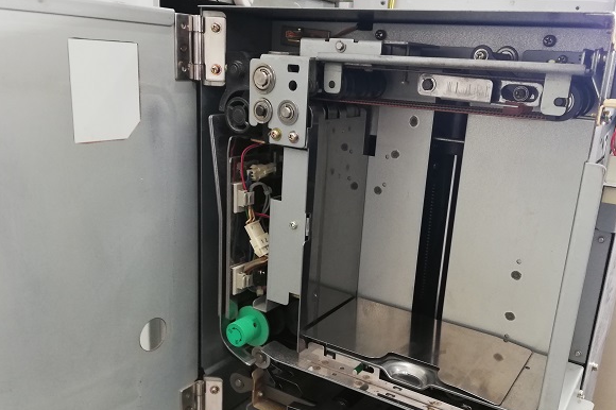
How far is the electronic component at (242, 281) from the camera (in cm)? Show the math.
Endpoints: (240, 264), (240, 293)
Actual size: about 2.6 cm
Apparent size = 293 - 264 = 29 px
Focal length: about 550 px
Depth = focal length * actual size / apparent size = 550 * 2.6 / 29 = 49.3 cm
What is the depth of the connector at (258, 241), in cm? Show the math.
Endpoints: (252, 221), (265, 256)
Actual size: about 3.3 cm
Apparent size = sqrt((265 - 252)^2 + (256 - 221)^2) = 37 px
Depth = focal length * actual size / apparent size = 550 * 3.3 / 37 = 49.1 cm
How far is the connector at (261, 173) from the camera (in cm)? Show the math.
Endpoints: (246, 172), (276, 170)
Actual size: about 2.5 cm
Apparent size = sqrt((276 - 246)^2 + (172 - 170)^2) = 30 px
Depth = focal length * actual size / apparent size = 550 * 2.5 / 30 = 45.8 cm
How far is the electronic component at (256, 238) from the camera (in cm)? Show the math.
Endpoints: (252, 221), (265, 257)
Actual size: about 3.3 cm
Apparent size = sqrt((265 - 252)^2 + (257 - 221)^2) = 38 px
Depth = focal length * actual size / apparent size = 550 * 3.3 / 38 = 47.8 cm
